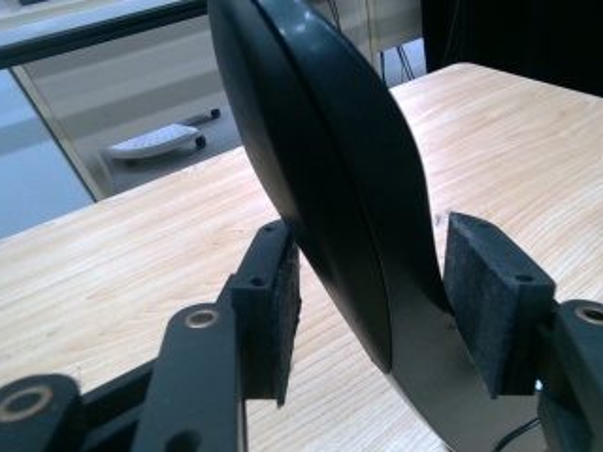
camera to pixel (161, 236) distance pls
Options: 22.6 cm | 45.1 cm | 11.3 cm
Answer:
45.1 cm
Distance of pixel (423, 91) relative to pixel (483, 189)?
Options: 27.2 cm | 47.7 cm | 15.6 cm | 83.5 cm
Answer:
27.2 cm
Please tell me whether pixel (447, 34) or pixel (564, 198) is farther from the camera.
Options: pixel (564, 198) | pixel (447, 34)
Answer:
pixel (447, 34)
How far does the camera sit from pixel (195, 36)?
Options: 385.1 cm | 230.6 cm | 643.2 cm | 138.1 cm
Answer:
138.1 cm
